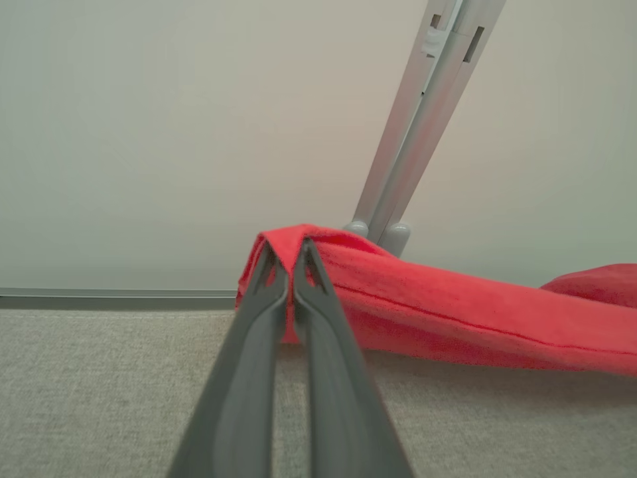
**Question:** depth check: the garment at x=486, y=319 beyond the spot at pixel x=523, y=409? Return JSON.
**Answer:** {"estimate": false}

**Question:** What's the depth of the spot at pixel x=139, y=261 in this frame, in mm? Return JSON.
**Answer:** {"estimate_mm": 446}

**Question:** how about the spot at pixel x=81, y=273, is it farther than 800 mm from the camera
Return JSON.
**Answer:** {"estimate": false}

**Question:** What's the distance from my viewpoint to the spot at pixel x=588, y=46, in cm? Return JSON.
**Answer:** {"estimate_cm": 36.2}

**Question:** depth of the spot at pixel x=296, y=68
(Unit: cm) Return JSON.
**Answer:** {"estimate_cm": 32.2}

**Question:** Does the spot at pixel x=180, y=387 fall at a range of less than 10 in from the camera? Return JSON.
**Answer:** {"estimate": true}

